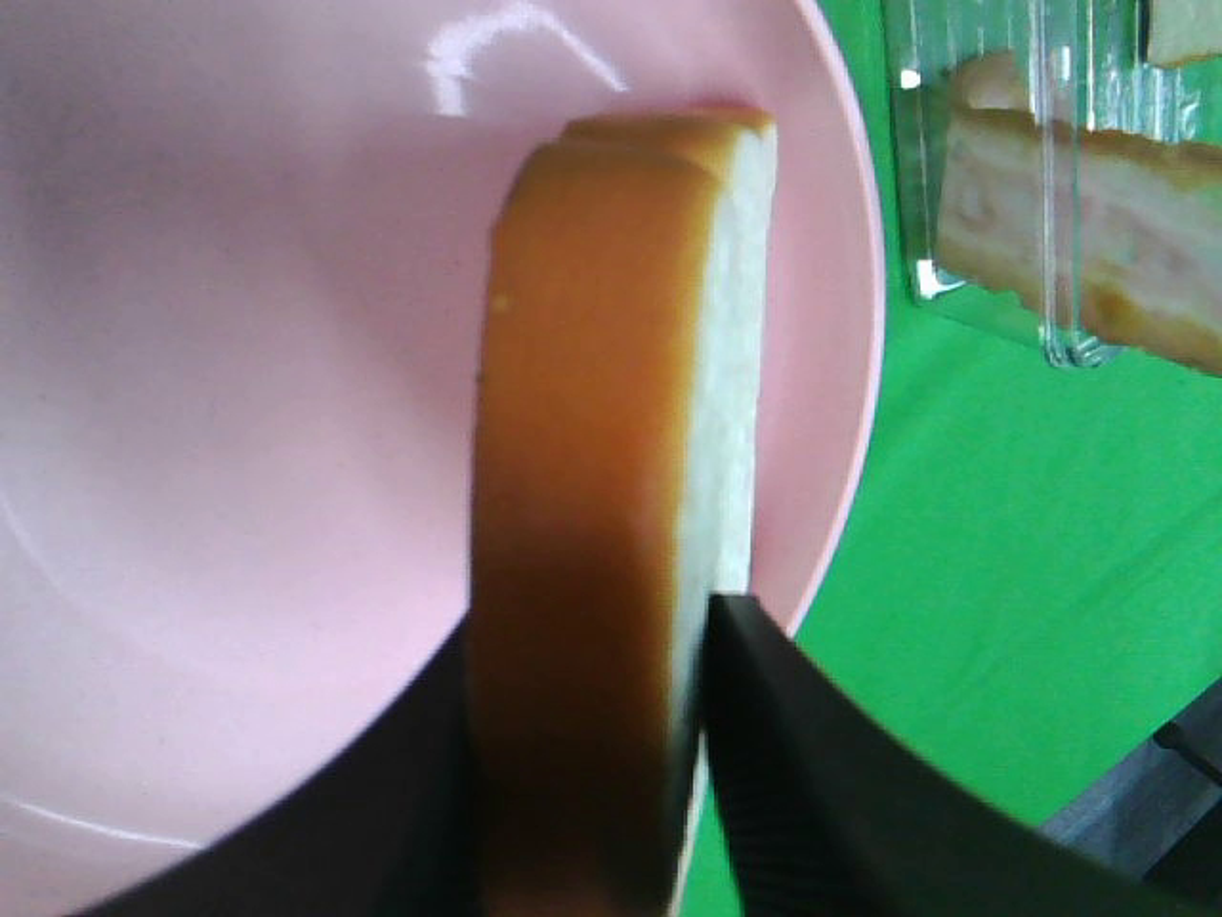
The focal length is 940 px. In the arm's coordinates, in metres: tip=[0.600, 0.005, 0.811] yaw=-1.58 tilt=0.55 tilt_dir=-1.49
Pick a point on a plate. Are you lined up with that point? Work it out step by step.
Plate: pixel (252, 191)
Going straight down, the gripper lands at: (403, 481)
Offset right in the image ~ -0.022 m
Offset up in the image ~ 0.054 m
Image right, in the arm's axes = (cos(yaw), sin(yaw)) = (cos(-1.58), sin(-1.58)) = (-0.009, -1.000)
Image up, in the arm's axes = (-sin(yaw), cos(yaw)) = (1.000, -0.009)
Move = offset right * image right + offset up * image up = -0.022 * (-0.009, -1.000) + 0.054 * (1.000, -0.009) = (0.054, 0.022) m
Goal = tip + move = (0.600, 0.005) + (0.054, 0.022) = (0.654, 0.027) m
Distance to move = sqrt(0.054**2 + 0.022**2) = 0.058 m
Lined up (within 0.02 m)? 0.058 >= 0.02, so no
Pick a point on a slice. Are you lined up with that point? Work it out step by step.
Slice: pixel (617, 354)
Going straight down, the gripper lands at: (403, 481)
Offset right in the image ~ -0.019 m (as if seen from straight overhead; perspective puts the point's pixel right of the landing spot)
Offset up in the image ~ 0.050 m
Image right, in the arm's axes = (cos(yaw), sin(yaw)) = (cos(-1.58), sin(-1.58)) = (-0.009, -1.000)
Image up, in the arm's axes = (-sin(yaw), cos(yaw)) = (1.000, -0.009)
Move = offset right * image right + offset up * image up = -0.019 * (-0.009, -1.000) + 0.050 * (1.000, -0.009) = (0.050, 0.019) m
Goal = tip + move = (0.600, 0.005) + (0.050, 0.019) = (0.650, 0.024) m
Distance to move = sqrt(0.050**2 + 0.019**2) = 0.053 m
Lined up (within 0.02 m)? 0.053 >= 0.02, so no
